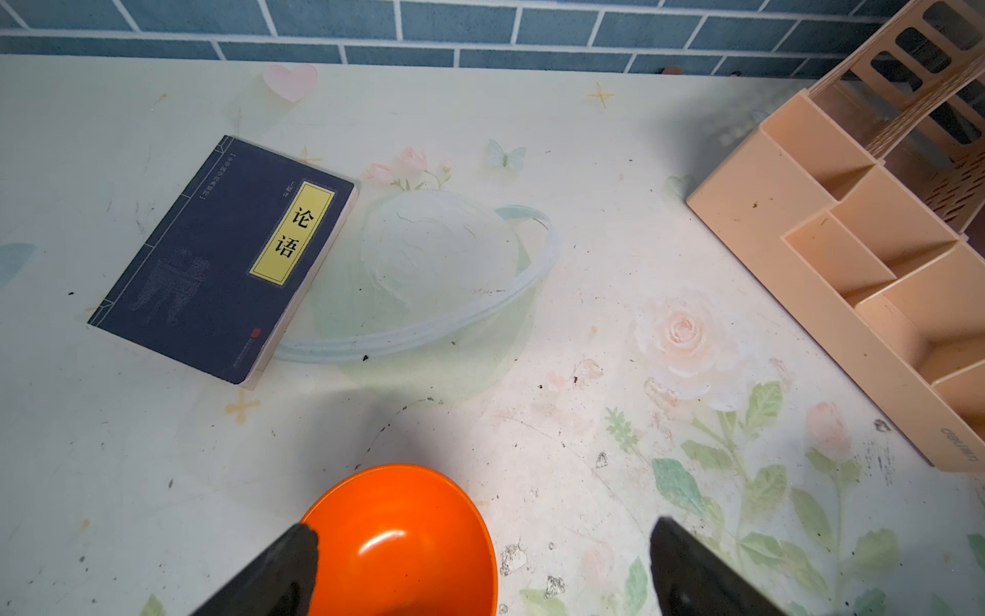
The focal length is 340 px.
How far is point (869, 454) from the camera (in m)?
0.313
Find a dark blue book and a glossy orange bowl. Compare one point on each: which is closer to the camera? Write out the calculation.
Dark blue book: pixel (203, 300), depth ≈ 26.7 cm
Glossy orange bowl: pixel (405, 544), depth ≈ 23.1 cm
Compare the depths: 23.1 < 26.7
Answer: glossy orange bowl
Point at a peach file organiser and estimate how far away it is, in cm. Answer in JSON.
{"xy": [843, 201], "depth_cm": 26.4}
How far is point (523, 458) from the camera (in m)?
0.273
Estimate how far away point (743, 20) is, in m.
0.407
